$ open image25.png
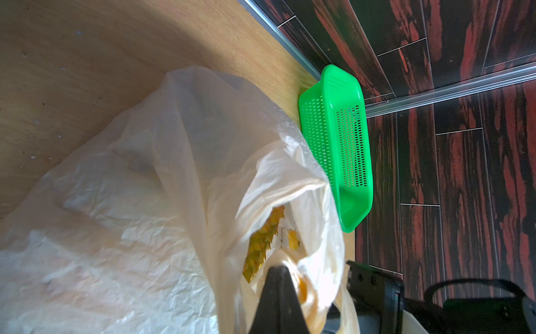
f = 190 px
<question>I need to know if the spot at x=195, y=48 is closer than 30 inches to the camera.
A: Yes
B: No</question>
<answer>A</answer>
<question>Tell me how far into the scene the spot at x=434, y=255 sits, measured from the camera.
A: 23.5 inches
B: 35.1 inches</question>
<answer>A</answer>
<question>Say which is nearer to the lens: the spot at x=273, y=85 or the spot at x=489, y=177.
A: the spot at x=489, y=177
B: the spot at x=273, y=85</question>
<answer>B</answer>
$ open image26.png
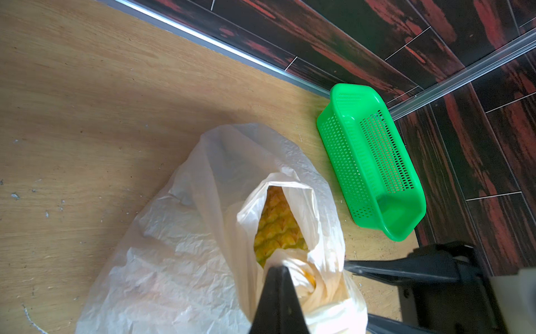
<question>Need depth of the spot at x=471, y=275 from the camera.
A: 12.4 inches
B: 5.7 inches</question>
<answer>B</answer>
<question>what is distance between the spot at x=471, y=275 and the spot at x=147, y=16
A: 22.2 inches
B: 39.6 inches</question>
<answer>A</answer>
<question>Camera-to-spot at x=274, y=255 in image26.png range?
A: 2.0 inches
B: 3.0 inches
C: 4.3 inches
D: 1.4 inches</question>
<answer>C</answer>
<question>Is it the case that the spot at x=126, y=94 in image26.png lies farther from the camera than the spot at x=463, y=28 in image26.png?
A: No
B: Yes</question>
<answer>A</answer>
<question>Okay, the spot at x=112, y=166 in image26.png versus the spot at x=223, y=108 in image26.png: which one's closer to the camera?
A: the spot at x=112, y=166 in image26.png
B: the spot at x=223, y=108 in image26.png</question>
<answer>A</answer>
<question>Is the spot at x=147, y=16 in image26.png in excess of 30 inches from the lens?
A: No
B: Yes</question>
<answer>A</answer>
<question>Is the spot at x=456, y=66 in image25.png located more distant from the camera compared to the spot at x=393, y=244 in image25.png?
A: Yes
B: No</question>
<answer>B</answer>
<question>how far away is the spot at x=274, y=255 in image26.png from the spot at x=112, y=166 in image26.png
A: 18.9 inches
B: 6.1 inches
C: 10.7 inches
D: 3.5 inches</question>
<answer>C</answer>
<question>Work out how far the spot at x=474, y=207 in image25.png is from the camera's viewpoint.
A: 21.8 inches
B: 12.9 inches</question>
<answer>A</answer>
